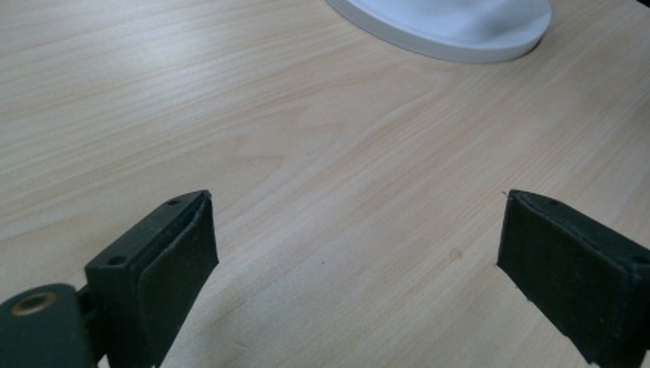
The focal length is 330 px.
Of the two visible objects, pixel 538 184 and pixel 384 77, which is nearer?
pixel 538 184

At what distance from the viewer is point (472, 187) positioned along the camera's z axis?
0.18 m

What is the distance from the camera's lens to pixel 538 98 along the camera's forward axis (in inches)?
8.99

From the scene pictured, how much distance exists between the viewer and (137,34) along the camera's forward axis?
0.20 m

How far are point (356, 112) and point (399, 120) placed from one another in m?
0.03

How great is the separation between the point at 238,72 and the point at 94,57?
78 millimetres

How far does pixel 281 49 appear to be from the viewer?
210 millimetres

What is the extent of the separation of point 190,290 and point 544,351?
143 mm

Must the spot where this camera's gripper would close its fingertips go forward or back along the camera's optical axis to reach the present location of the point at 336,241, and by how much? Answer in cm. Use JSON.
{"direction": "forward", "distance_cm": 3.5}

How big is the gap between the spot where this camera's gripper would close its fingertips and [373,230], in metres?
0.04

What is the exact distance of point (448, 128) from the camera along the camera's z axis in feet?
0.65

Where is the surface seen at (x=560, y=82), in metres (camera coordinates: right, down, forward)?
(0.174, -0.076, 0.244)

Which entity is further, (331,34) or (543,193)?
(331,34)

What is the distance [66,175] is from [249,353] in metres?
0.11

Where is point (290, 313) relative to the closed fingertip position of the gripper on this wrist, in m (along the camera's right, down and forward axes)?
(-0.023, 0.043, 0.016)

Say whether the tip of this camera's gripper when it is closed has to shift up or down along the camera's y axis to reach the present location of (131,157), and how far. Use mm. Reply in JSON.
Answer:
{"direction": "up", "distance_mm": 20}

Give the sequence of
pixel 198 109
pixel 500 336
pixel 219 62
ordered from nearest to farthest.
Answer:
pixel 500 336, pixel 198 109, pixel 219 62

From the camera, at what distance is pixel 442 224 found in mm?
162

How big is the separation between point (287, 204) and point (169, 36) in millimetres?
134

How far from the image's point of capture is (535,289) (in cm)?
8.3

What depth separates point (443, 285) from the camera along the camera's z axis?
0.477 ft

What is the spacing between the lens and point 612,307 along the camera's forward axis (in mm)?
61

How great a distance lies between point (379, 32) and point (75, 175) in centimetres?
19.8

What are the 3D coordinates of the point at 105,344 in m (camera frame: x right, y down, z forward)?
(-0.040, 0.029, 0.060)

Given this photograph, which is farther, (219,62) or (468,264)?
(219,62)

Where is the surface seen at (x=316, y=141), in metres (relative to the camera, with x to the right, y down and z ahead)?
(-0.005, -0.022, 0.176)

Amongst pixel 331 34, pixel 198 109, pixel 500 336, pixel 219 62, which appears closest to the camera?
pixel 500 336
